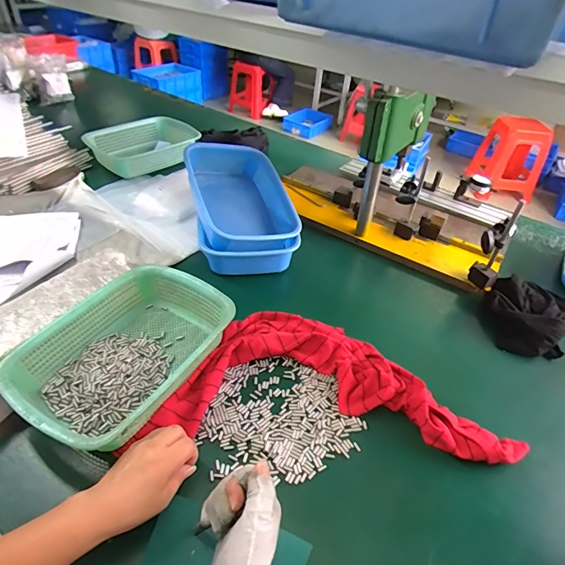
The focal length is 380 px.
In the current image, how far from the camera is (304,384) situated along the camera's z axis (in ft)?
1.987

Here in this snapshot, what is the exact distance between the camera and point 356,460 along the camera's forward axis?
52.2cm

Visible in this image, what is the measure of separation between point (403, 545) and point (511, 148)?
263.7cm

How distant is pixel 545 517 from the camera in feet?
1.598

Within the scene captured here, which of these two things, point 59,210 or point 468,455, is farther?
point 59,210

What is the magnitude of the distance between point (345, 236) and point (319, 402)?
0.451 meters

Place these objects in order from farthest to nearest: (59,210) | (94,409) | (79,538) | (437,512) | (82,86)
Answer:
(82,86), (59,210), (94,409), (437,512), (79,538)

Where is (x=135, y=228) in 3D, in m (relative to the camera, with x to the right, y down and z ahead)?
(-0.345, -0.128, 0.900)

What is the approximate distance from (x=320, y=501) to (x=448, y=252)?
612 millimetres

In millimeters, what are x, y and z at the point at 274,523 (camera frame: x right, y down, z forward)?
(-7, 227, 362)

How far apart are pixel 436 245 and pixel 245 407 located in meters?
0.586

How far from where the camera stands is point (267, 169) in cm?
90.9

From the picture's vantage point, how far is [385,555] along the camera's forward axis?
0.442 m

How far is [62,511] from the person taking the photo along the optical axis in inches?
15.52

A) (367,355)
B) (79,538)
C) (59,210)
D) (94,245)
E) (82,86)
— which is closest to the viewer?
(79,538)

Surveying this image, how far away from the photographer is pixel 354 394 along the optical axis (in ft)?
1.921

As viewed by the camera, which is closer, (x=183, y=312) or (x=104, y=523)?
(x=104, y=523)

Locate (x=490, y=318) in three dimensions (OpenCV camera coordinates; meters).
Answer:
(0.404, 0.070, 0.743)

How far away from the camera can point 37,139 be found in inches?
41.27

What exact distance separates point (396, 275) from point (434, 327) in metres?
0.159

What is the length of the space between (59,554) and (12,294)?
464mm

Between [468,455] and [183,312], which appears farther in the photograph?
[183,312]

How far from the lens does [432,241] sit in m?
0.903
